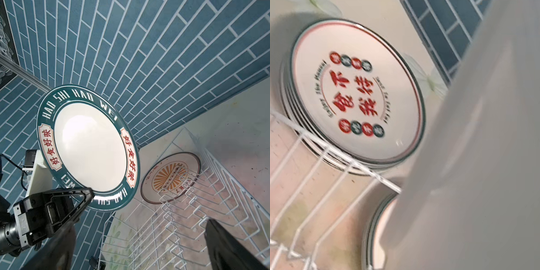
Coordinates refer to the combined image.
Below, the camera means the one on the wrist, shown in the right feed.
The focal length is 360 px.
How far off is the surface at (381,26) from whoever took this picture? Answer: 62.5 centimeters.
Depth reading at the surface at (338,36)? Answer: 47.8 centimeters.
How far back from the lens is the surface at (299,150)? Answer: 42.3 centimeters.
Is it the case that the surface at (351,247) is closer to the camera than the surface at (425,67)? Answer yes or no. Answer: Yes.
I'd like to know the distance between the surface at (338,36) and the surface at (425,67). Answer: 21.8 centimeters.
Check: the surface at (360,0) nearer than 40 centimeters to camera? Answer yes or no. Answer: No.
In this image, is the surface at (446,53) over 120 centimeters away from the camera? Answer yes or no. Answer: No.
